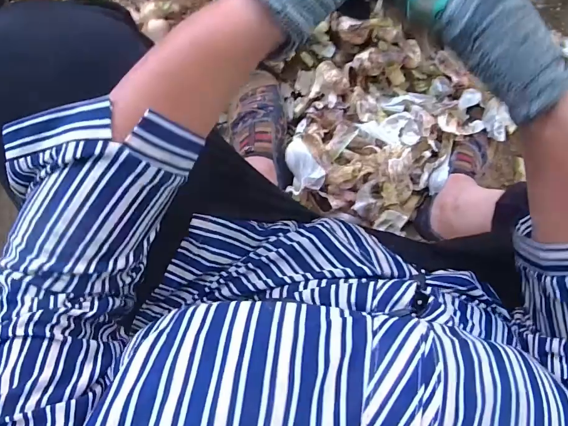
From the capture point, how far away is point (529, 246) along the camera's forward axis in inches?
9.32

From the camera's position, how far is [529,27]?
15.9cm

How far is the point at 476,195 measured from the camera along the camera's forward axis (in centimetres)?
47.7

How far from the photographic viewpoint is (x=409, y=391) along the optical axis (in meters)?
0.145

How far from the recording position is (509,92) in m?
0.177

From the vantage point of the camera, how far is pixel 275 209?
0.338 metres

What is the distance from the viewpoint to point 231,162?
0.330m

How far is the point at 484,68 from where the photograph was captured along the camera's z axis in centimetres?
17.9

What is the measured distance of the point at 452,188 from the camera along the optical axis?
52.4 cm
